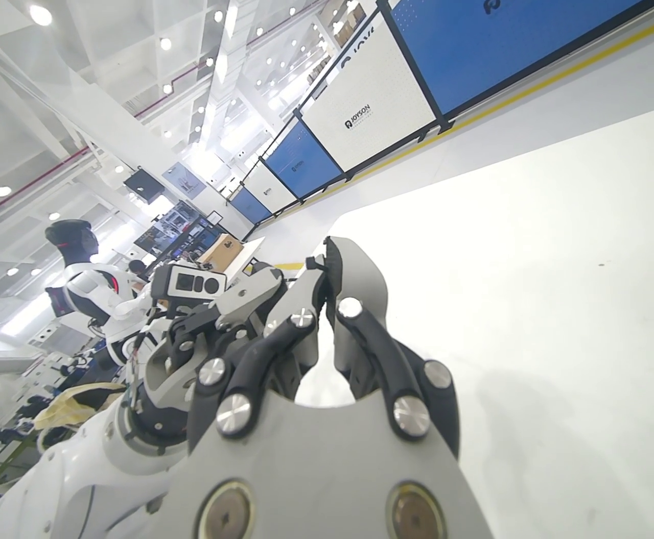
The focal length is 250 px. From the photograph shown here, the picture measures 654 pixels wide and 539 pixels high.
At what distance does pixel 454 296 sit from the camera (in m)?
0.280

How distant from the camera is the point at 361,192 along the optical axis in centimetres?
254.6

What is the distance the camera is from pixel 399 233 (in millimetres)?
447

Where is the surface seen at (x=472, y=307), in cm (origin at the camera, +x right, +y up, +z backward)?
(15.6, -5.6, -25.7)

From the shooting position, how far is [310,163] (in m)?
3.200

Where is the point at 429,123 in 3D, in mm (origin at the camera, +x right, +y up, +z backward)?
(927, 1271, -2191)

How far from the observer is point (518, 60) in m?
1.637

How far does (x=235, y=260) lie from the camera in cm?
165.4

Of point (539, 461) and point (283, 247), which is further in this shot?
point (283, 247)

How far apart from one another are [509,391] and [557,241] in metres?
0.165

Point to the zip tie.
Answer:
[310,264]

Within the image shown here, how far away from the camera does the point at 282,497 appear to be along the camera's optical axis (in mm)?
46

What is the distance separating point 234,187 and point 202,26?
8.758ft

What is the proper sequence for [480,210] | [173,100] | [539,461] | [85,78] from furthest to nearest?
[173,100] > [85,78] > [480,210] > [539,461]

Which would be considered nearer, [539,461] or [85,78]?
[539,461]

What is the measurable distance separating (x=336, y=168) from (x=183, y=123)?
3.820 m

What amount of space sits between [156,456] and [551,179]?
499 mm

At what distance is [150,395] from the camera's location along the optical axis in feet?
0.505
